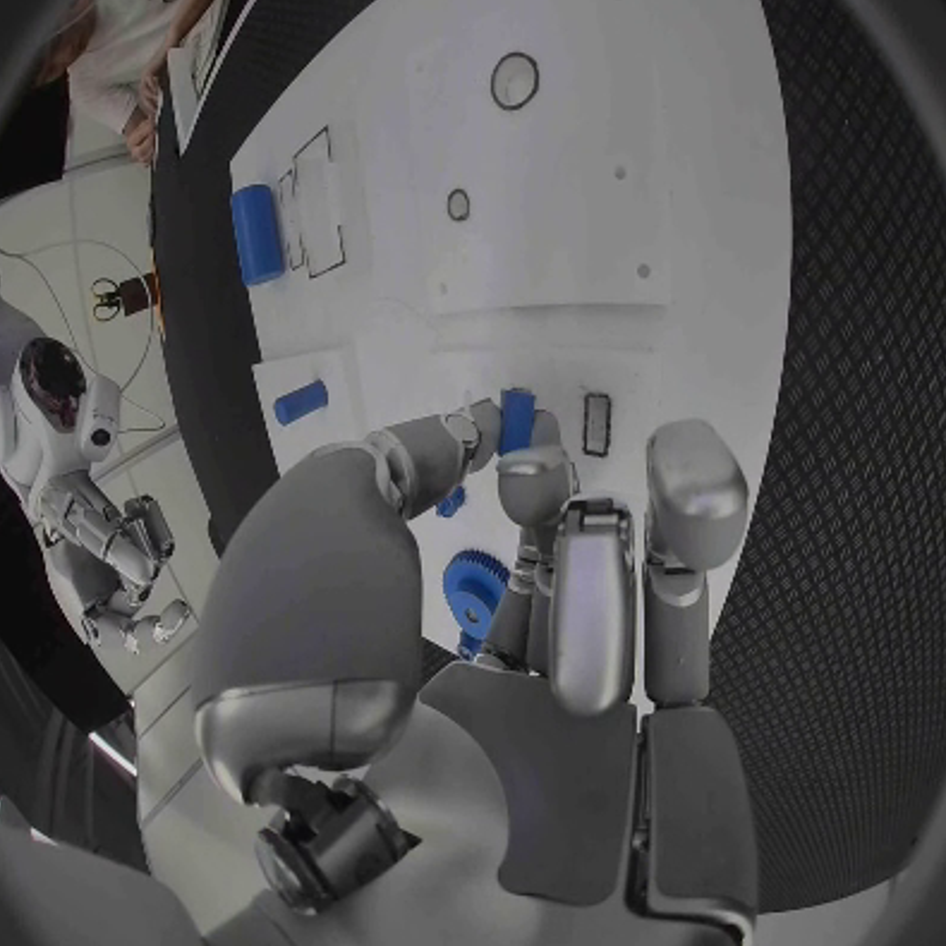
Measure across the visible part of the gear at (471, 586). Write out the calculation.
Physical size ~ 4.5 cm
Endpoints: (457, 623), (485, 554)
Size in pixels = sqrt((485 - 457)**2 + (623 - 554)**2) = 74 px
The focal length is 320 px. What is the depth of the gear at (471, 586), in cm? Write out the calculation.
Distance = focal length * physical size / size in pixels = 320 * 4.5 / 74 = 19.5 cm
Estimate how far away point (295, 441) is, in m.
0.255
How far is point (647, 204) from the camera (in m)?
0.087
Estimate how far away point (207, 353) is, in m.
0.369
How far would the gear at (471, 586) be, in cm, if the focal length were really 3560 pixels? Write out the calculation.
Distance = focal length * physical size / size in pixels = 3560 * 4.5 / 74 = 216.5 cm
